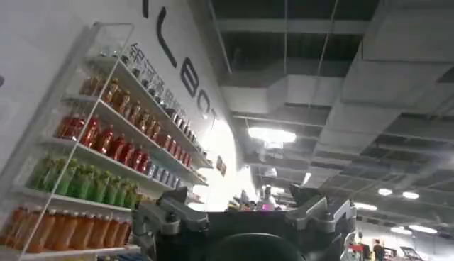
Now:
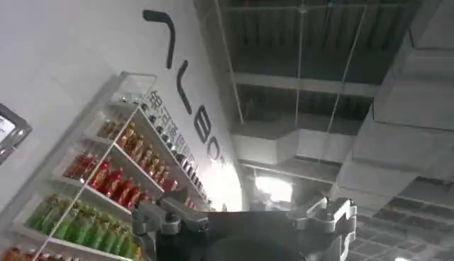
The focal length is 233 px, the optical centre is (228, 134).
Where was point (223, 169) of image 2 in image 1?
[215, 121]
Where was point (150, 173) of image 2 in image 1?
[141, 128]
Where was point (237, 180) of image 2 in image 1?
[230, 132]
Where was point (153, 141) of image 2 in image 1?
[140, 96]
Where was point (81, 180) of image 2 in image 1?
[73, 138]
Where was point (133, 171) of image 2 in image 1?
[124, 127]
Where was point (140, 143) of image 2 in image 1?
[126, 99]
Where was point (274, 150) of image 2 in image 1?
[264, 98]
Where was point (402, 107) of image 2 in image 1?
[392, 42]
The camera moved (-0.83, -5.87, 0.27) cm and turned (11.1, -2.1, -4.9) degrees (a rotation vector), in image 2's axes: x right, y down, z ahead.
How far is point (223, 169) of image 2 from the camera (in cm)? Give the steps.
In image 1: (215, 121)
Lens distortion: small
Corrected for the turn = (215, 121) rotated by (-11.1, 2.1, 4.9) degrees = (223, 166)
Parallax in y = 166 - 169 = -3 px, too small to triangulate
Estimated depth ≈ 485.4 cm
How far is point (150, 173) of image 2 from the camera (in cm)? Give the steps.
In image 1: (141, 128)
Lens distortion: small
Corrected for the turn = (141, 128) rotated by (-11.1, 2.1, 4.9) degrees = (149, 166)
Parallax in y = 166 - 173 = -7 px, too small to triangulate
Estimated depth ≈ 197.4 cm
